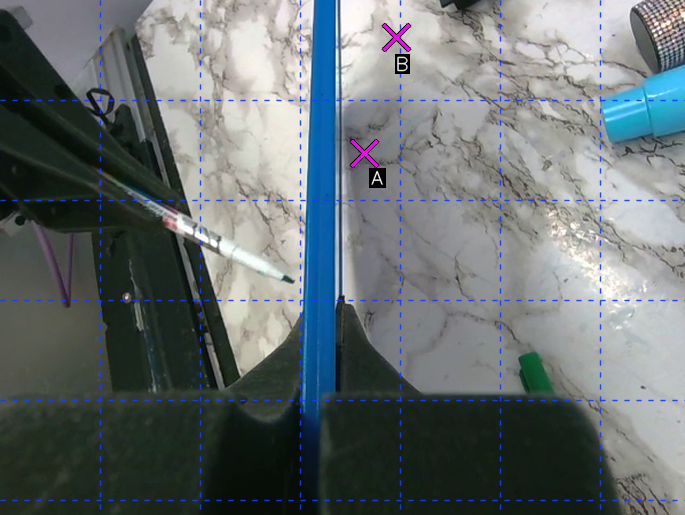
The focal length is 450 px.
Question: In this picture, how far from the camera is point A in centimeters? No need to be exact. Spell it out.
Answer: thirty-five centimetres

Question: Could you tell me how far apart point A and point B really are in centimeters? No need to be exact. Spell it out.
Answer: ten centimetres

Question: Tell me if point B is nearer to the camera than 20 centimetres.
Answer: no

